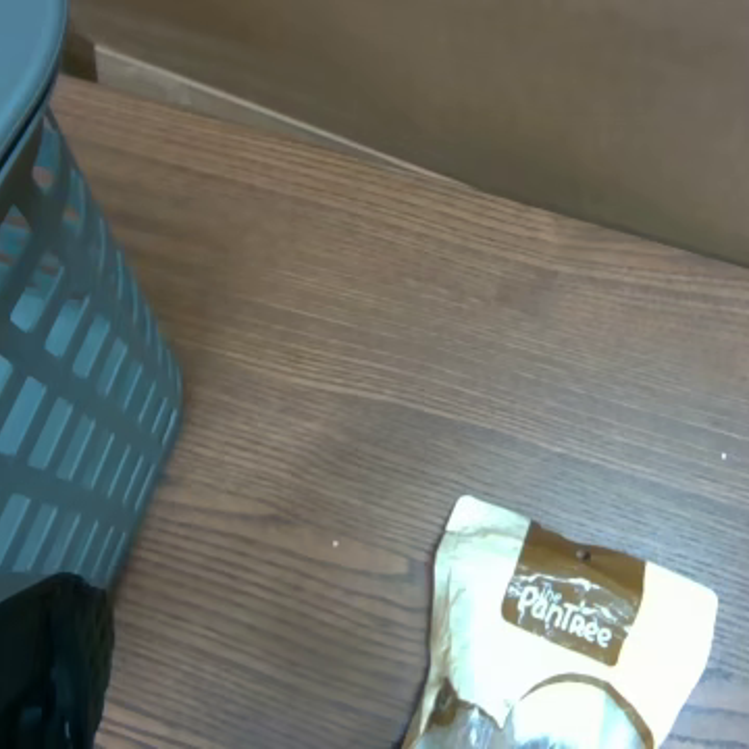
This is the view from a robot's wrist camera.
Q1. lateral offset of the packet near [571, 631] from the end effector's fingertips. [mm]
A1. right: 77 mm

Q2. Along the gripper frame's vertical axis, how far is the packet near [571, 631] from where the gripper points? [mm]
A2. down: 208 mm

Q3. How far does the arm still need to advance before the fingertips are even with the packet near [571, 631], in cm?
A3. 19.3 cm

